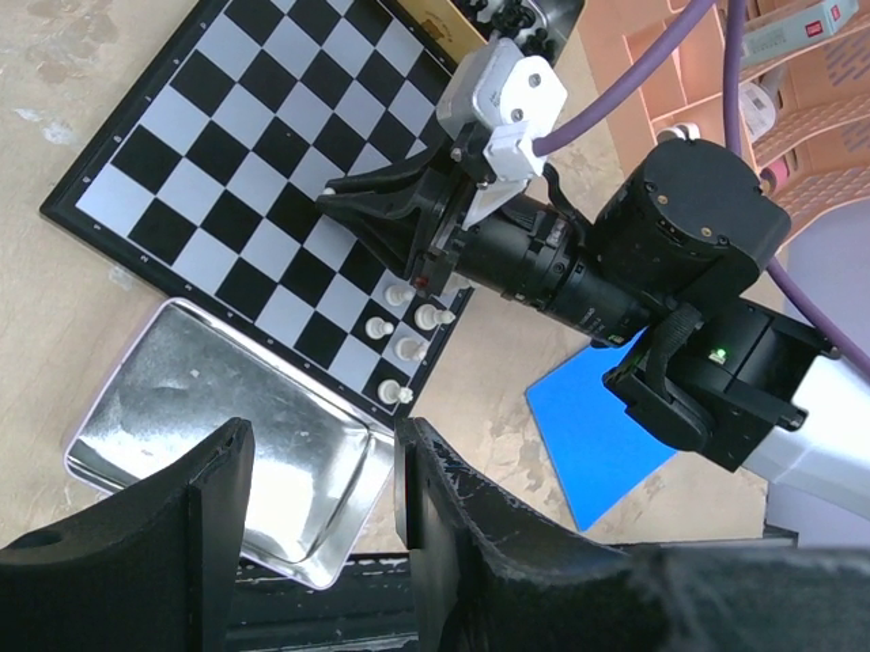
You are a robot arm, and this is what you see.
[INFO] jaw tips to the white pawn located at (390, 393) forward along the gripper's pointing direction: 17.7 centimeters
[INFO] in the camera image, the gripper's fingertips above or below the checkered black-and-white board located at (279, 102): below
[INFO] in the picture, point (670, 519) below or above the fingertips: below
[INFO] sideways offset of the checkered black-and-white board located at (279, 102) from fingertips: left by 4.8 centimeters
